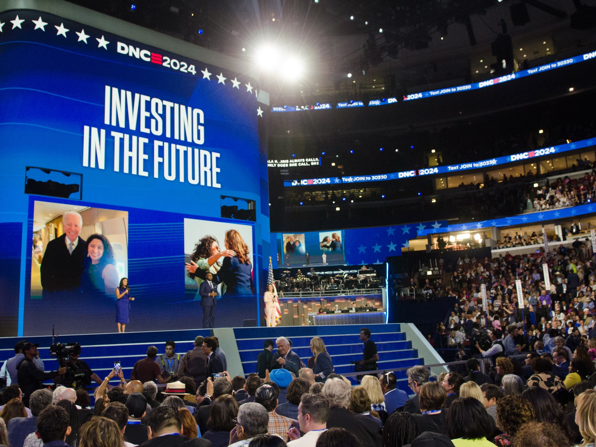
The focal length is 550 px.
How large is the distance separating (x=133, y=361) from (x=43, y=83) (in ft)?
28.8

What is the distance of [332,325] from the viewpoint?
1603cm

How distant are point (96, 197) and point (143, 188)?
1.58m

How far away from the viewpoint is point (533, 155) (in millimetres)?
35849

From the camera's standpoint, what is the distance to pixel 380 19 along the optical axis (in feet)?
78.1

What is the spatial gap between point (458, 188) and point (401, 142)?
5206 mm

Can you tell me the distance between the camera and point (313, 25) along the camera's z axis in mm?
24698

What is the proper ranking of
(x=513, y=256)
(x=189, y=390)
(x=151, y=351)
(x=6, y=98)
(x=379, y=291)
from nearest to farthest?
(x=189, y=390) < (x=151, y=351) < (x=6, y=98) < (x=379, y=291) < (x=513, y=256)

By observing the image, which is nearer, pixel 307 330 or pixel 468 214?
pixel 307 330

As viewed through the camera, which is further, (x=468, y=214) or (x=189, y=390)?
(x=468, y=214)

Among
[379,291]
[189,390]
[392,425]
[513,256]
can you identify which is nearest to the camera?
[392,425]

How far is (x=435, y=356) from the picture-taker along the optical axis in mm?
15439

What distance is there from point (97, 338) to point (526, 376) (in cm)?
944

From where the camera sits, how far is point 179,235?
17.9m

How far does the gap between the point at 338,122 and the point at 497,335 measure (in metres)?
27.8

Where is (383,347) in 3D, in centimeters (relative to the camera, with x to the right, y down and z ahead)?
(239, 349, 1553)

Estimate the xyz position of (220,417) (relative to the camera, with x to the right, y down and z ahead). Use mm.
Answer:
(-622, 1552, 4410)

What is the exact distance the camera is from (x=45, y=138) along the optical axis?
15.7 metres

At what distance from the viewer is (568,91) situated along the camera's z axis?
35.8 meters

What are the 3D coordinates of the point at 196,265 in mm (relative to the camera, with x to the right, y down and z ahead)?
(-3357, 1395, 18147)

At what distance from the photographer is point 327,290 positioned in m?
27.5

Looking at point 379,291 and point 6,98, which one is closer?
point 6,98

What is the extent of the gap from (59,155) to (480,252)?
22456 millimetres
